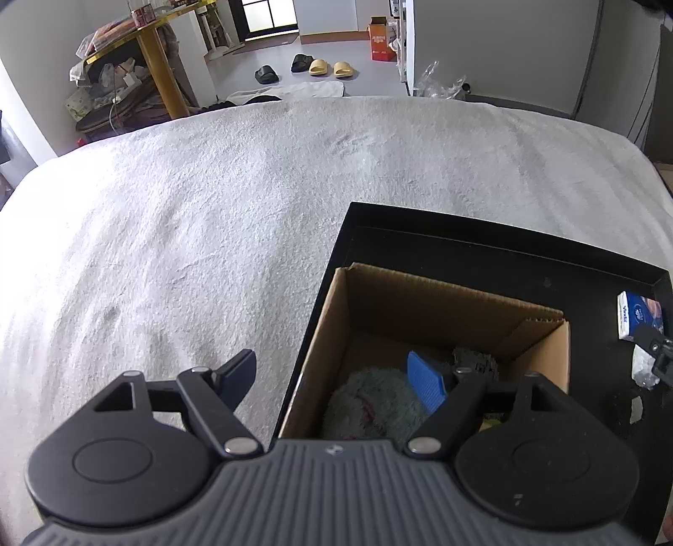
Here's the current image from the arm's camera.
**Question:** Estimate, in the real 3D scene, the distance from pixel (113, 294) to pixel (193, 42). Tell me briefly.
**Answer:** The distance is about 153.2 cm.

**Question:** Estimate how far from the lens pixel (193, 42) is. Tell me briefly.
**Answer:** Depth: 113.2 cm.

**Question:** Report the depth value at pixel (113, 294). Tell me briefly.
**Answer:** 33.0 cm, roughly.

